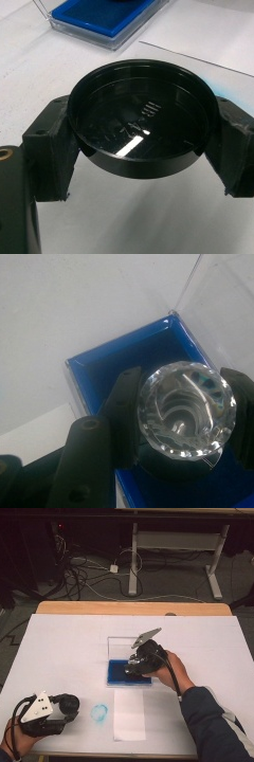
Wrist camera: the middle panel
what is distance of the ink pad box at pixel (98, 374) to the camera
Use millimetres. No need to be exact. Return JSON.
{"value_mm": 157}

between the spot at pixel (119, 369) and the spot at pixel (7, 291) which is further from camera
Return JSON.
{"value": "spot at pixel (7, 291)"}

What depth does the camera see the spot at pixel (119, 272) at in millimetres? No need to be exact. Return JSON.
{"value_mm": 211}

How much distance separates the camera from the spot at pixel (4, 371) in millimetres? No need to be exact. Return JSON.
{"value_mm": 185}

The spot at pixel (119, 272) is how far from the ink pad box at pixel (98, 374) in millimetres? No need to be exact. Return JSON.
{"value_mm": 108}

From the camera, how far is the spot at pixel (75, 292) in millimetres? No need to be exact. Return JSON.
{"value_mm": 207}

